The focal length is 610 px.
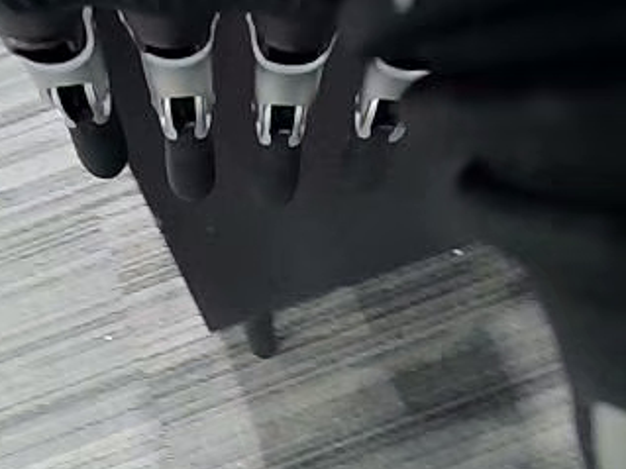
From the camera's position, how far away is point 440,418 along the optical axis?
611mm

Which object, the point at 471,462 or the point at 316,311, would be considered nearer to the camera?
the point at 471,462

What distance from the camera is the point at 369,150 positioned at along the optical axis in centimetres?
18.5

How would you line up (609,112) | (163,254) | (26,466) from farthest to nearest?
(163,254)
(26,466)
(609,112)

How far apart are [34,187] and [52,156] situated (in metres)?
0.046

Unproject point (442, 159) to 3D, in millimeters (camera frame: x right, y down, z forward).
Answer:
(15, -8, 73)

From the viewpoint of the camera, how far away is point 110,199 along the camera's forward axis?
0.698 m

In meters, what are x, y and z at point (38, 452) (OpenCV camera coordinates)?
(-0.274, 0.217, 0.575)

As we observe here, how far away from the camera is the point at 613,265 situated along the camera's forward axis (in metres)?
0.064

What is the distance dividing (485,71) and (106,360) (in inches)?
24.27

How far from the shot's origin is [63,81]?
0.474 feet

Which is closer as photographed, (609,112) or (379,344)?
(609,112)

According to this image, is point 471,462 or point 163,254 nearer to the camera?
point 471,462

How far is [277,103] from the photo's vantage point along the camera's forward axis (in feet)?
0.552

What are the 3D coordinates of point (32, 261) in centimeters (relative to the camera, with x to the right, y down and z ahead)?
(-31.5, 3.0, 66.0)

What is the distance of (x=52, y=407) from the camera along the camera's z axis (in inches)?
23.38

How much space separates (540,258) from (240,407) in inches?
22.53

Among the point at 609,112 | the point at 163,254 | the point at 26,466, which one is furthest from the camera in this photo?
the point at 163,254

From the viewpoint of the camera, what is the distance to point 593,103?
5.9cm

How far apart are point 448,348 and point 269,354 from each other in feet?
0.602

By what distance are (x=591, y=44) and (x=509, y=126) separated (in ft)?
0.034

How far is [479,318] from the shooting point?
0.657 meters

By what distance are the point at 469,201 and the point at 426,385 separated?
581 mm
